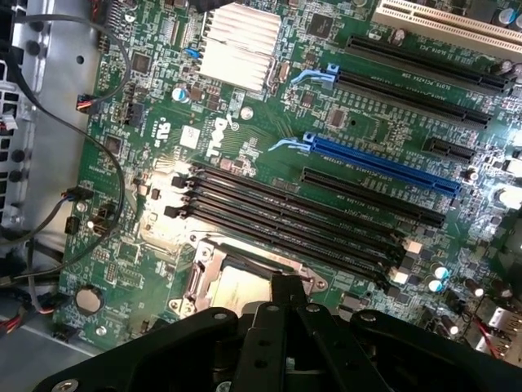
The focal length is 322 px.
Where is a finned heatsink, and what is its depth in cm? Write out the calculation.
Position in the image: (236, 54)
Opposite edges: (205, 36), (273, 55)
Size in pixels = √((273 − 205)² + (55 − 36)²) = 71 px
True size ≈ 4.3 cm
Distance = focal length × true size ÷ size in pixels = 322 × 4.3 ÷ 71 = 19.5 cm
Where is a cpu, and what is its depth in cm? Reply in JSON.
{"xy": [236, 290], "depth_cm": 22.0}
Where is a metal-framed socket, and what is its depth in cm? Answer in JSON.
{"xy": [204, 278], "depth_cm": 22.3}
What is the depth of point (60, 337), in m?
0.252
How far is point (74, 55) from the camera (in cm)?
23.1
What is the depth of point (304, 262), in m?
0.216
